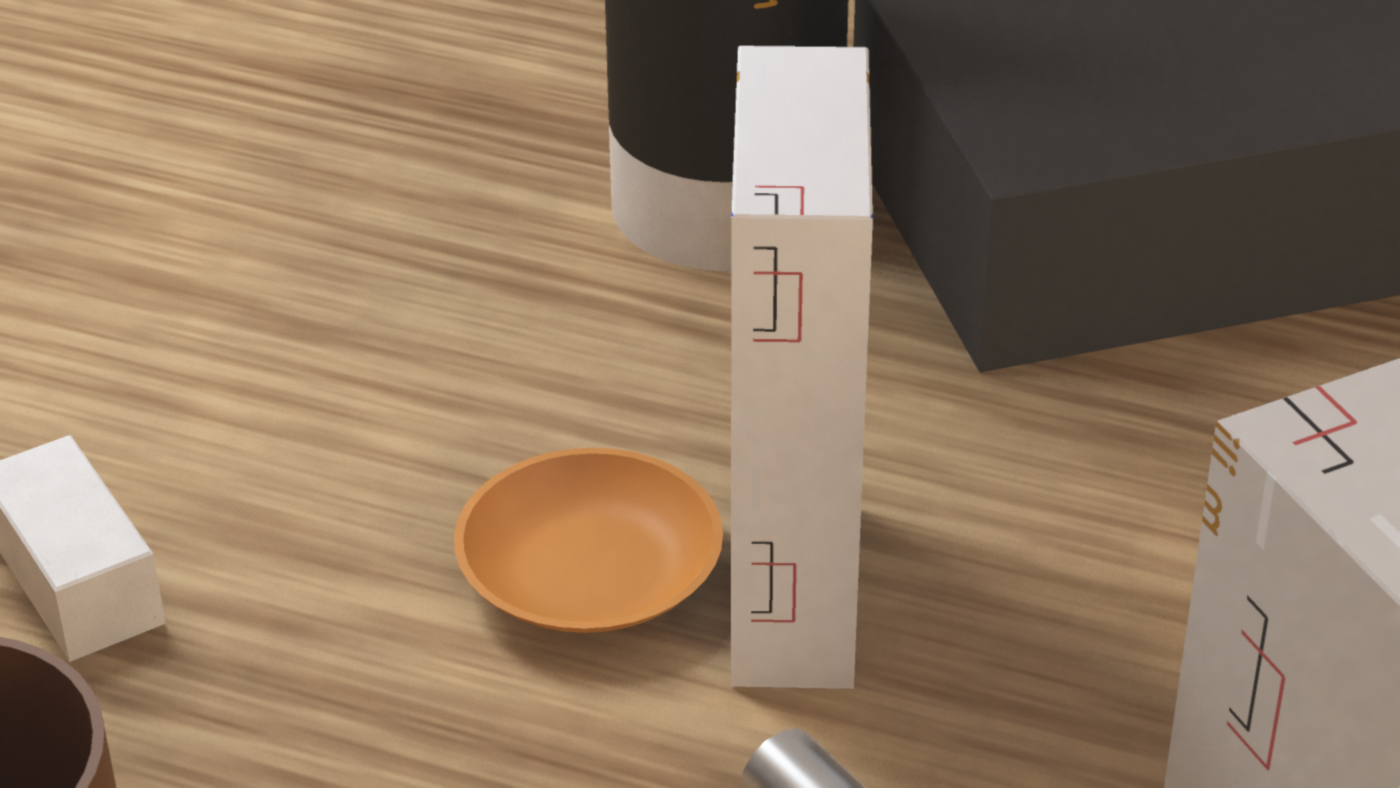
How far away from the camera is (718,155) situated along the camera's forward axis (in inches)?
39.82

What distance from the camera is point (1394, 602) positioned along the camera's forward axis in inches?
25.48

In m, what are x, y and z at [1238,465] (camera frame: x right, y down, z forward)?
(0.132, 0.018, 0.693)

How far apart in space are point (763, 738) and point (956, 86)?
0.27m

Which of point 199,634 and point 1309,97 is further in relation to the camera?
point 1309,97

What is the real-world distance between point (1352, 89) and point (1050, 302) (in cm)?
13.3

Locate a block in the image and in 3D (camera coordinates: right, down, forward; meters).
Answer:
[75, 550], at (-0.195, 0.049, 0.881)

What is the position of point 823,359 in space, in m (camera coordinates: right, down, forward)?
(0.035, -0.010, 0.793)

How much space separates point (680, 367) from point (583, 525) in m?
0.09

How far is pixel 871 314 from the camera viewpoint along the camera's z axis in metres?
1.02

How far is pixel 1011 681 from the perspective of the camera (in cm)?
87.9

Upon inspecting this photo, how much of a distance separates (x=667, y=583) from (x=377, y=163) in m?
0.27

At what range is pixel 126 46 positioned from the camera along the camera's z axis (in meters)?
1.17

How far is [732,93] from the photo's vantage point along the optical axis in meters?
0.99

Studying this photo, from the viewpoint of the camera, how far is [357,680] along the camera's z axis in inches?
34.67

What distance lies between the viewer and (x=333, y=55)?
45.67 inches

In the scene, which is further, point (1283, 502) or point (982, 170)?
point (982, 170)

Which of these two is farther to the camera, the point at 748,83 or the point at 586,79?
the point at 586,79
